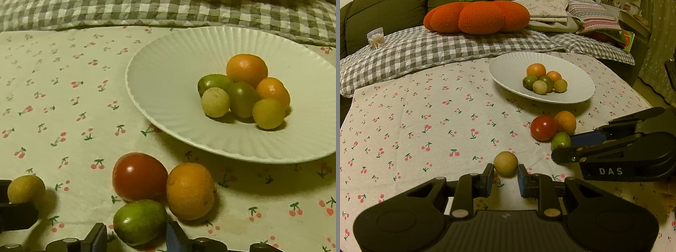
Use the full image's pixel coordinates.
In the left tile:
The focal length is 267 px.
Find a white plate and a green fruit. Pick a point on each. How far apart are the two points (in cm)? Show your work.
White plate: at (173, 68), depth ≈ 25.0 cm
Green fruit: at (140, 221), depth ≈ 15.2 cm
Offset across the image ≈ 13.3 cm
Depth offset = 25.0 - 15.2 = 9.8 cm
Total distance = √(offset across the image² + depth offset²) = √(13.3² + 9.8²) = 16.5 cm
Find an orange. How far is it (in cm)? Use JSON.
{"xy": [190, 191], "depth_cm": 15.4}
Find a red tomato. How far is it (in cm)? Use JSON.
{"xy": [140, 177], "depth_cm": 16.7}
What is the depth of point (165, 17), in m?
0.352
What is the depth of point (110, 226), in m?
0.175
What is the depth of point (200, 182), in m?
0.154
